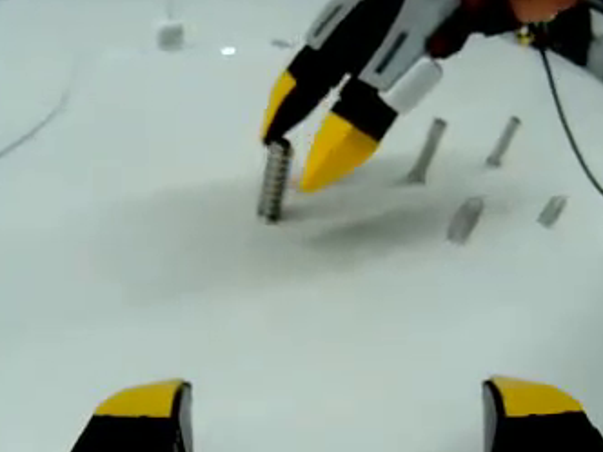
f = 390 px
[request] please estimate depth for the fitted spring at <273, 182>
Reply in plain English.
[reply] I'd estimate 22.8 cm.
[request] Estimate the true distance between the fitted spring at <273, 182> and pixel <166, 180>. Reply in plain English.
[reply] 8.5 cm
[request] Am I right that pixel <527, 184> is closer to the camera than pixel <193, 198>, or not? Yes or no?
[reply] No
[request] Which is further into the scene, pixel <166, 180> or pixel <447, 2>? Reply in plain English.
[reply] The more distant is pixel <166, 180>.
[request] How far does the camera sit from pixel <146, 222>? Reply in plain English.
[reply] That's 22.9 cm.
